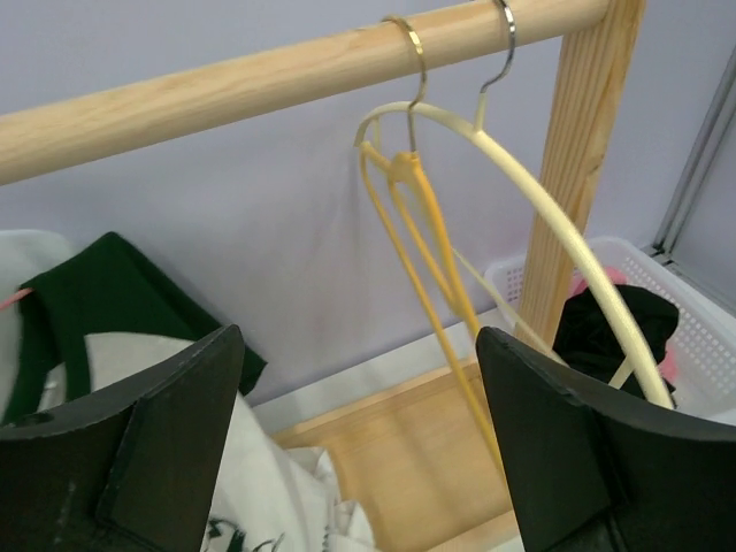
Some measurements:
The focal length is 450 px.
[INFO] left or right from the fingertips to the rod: Left
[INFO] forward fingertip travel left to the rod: 3.8 inches
